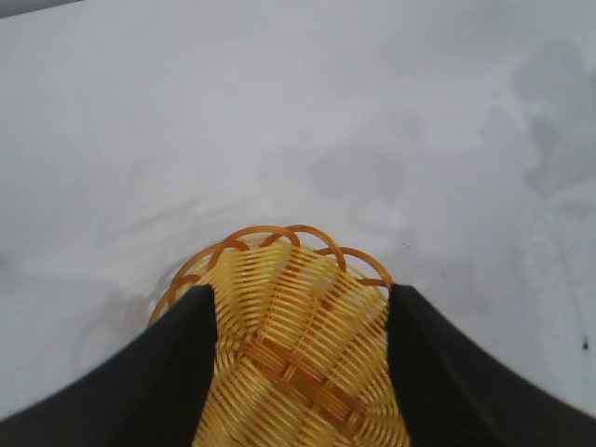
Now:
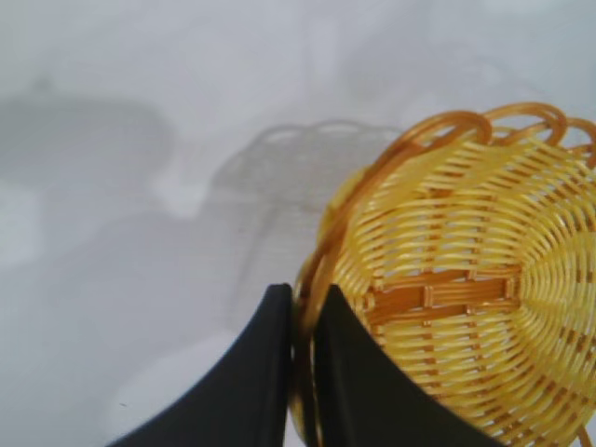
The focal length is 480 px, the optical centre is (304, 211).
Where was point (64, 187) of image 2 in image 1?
[58, 256]
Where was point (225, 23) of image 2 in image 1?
[221, 137]
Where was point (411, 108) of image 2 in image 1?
[369, 219]
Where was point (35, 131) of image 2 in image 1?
[45, 204]
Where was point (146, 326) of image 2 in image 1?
hidden
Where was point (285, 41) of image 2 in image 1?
[267, 156]
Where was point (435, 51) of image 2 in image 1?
[388, 176]
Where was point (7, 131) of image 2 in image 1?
[20, 202]
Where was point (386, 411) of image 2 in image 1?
on the gripper
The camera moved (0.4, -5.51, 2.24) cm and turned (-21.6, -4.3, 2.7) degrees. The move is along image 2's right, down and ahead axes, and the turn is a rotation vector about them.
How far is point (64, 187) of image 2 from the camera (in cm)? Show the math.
In image 1: (58, 256)
Lens distortion: small
Without the rotation = (58, 256) rotated by (21.6, 4.3, -2.7) degrees = (93, 84)
Shift in y = 84 - 187 = -103 px
Pixels from centre = 84 - 211 = -127 px
Depth = (focal length * move down - pixels from centre * move ahead) / shift = (480 * (-5.51) - (-127) * 2.24) / (-103) = (-2644.8 - (-284.48)) / (-103) = -2360.32 / (-103) = 22.9 cm
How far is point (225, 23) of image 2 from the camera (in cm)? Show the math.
In image 1: (221, 137)
Lens distortion: small
Without the rotation = (221, 137) rotated by (21.6, 4.3, -2.7) degrees = (240, -64)
Shift in y = -64 - 23 = -87 px
Pixels from centre = -64 - 211 = -275 px
Depth = (focal length * move down - pixels from centre * move ahead) / shift = (480 * (-5.51) - (-275) * 2.24) / (-87) = (-2644.8 - (-616)) / (-87) = -2028.8 / (-87) = 23.3 cm
